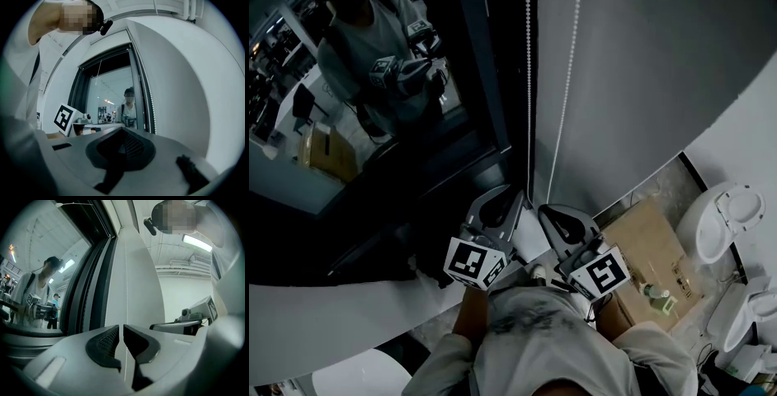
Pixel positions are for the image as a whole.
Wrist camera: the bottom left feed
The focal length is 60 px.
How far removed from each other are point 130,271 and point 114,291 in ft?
0.405

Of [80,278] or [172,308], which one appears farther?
[172,308]

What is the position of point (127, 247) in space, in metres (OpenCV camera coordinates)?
(0.042, -0.354, 0.340)

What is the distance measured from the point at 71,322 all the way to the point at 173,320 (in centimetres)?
220.6

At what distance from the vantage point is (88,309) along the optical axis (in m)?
0.188

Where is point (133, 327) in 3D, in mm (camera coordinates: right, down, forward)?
(20, 51, 89)

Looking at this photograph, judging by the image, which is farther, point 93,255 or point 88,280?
point 93,255

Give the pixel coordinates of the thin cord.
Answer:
[127,295]

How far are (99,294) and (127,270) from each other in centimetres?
17.8

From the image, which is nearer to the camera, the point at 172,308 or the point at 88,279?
the point at 88,279

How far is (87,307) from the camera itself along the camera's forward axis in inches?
7.27

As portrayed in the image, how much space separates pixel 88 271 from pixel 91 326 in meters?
0.231

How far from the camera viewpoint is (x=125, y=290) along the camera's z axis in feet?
0.787

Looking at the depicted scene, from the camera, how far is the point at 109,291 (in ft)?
0.859

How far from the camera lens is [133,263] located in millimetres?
271

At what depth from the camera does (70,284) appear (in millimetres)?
244

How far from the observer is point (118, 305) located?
22.9 centimetres

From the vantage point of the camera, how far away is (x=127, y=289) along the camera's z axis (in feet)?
0.778
